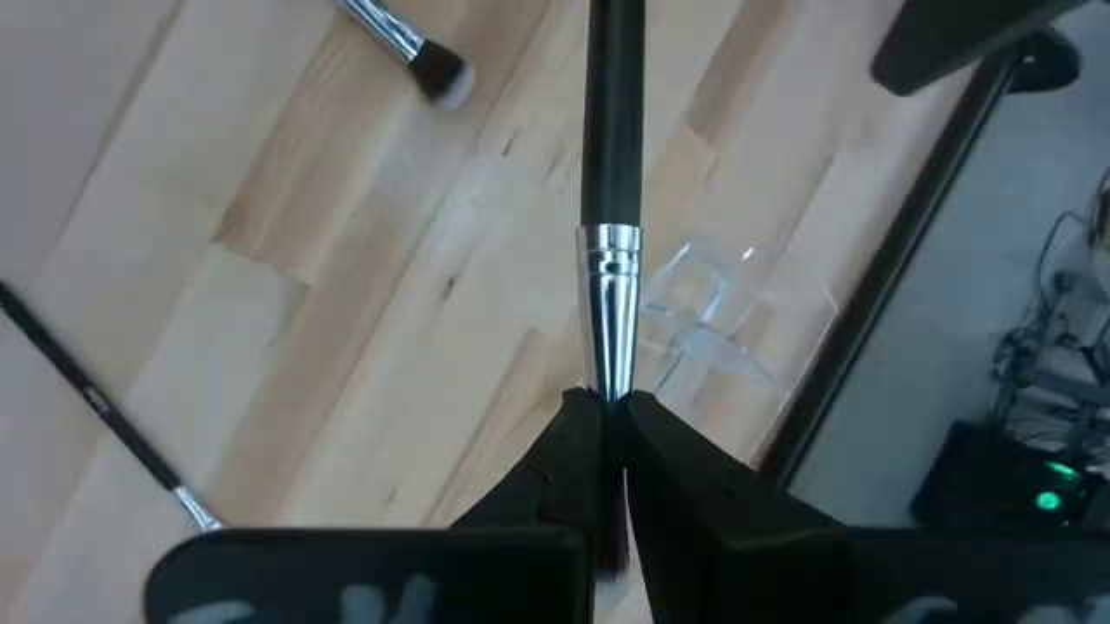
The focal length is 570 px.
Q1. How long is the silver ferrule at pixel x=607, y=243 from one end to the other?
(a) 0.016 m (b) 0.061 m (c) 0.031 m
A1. c

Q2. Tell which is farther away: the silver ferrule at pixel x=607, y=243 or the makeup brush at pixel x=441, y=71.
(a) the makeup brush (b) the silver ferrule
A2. a

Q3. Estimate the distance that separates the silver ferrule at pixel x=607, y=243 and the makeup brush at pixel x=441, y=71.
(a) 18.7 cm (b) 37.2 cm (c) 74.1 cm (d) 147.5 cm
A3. a

